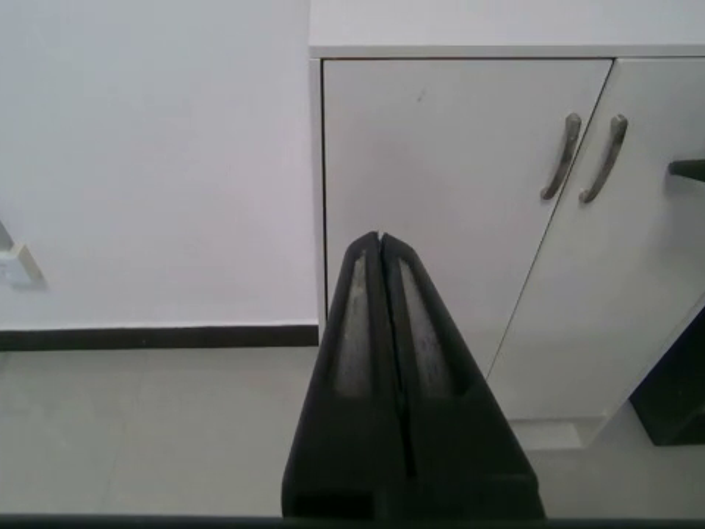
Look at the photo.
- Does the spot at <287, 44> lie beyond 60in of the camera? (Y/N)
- N
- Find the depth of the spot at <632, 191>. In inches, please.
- 19.1in
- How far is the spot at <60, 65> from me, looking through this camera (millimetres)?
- 621mm
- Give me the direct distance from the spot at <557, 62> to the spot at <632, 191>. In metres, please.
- 0.178m
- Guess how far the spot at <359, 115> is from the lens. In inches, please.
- 15.4in
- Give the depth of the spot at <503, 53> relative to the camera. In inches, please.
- 14.5in
